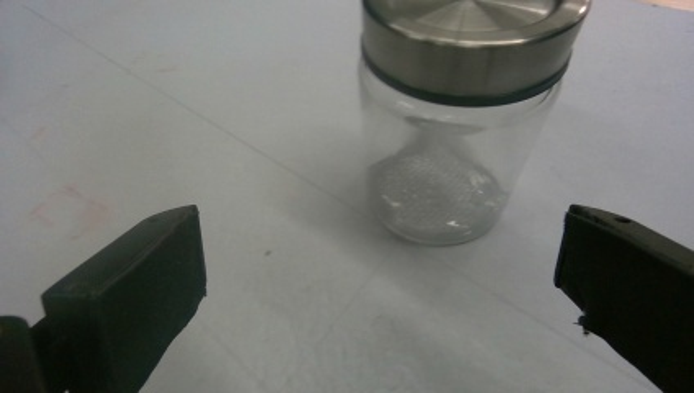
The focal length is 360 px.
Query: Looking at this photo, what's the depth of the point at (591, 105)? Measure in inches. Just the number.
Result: 9.0
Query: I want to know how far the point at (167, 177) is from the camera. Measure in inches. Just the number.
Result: 8.8
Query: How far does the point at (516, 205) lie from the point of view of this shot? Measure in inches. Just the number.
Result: 7.5
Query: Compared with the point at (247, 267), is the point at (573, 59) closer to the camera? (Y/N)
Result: N
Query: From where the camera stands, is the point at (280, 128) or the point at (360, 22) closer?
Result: point at (280, 128)
